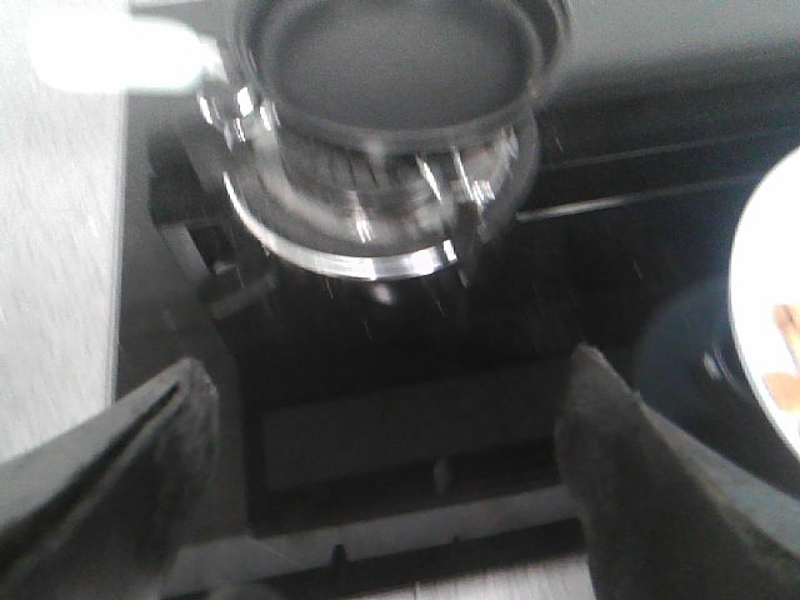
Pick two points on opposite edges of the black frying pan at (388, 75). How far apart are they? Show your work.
Physical size ≈ 14.1 cm
Edge pixels: (244, 76), (546, 76)
Size in pixels = 546 - 244 = 302 px
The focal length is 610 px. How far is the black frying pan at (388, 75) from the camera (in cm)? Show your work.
Distance from the camera = focal length · physical size / size in pixels = 610 · 14.1 / 302 = 28.5 cm
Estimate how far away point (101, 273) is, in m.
0.328
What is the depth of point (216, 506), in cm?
26.7
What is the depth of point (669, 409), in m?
0.287
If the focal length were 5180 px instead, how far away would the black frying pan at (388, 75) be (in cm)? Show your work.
Distance from the camera = focal length · physical size / size in pixels = 5180 · 14.1 / 302 = 241.8 cm
